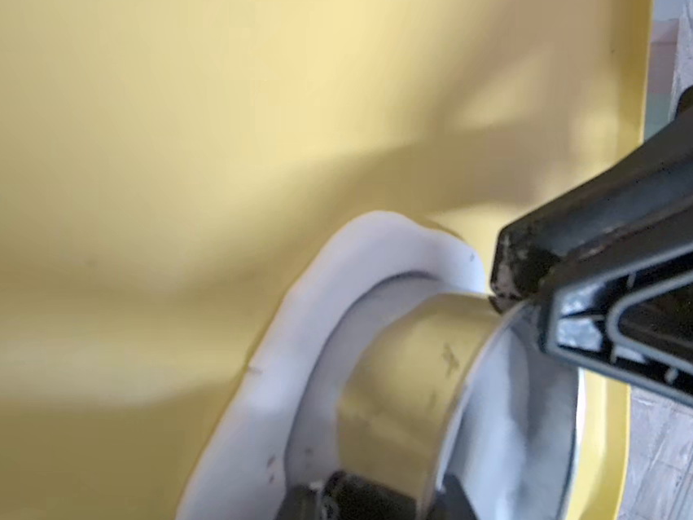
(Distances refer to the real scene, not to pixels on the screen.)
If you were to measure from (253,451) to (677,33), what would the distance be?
13.48 inches

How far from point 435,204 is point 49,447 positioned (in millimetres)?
88

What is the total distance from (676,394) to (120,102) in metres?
0.109

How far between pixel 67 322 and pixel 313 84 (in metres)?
0.051

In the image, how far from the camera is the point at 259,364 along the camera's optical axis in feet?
0.323

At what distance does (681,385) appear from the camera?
0.353ft

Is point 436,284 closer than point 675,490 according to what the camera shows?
Yes

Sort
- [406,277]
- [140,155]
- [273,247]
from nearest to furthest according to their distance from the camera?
[140,155] < [273,247] < [406,277]

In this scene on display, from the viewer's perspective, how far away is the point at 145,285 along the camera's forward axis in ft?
0.262

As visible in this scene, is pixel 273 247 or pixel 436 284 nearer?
pixel 273 247

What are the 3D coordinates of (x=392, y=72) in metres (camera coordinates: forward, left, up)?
(0.108, -0.010, 0.036)

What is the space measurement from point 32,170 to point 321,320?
5.5 cm

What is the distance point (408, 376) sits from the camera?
96 mm

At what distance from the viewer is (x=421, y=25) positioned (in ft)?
0.368

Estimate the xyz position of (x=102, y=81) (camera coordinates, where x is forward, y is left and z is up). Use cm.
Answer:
(6.9, 3.1, 2.1)

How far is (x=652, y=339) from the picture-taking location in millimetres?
106

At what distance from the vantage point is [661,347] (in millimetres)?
105

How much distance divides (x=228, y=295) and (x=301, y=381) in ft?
0.074

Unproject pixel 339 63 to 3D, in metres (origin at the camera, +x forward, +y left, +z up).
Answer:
(0.097, 0.001, 0.034)

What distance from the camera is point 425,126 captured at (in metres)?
0.121

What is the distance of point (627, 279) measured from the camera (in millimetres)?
100

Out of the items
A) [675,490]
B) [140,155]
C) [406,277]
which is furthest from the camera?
[675,490]

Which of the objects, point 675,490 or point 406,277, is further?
point 675,490
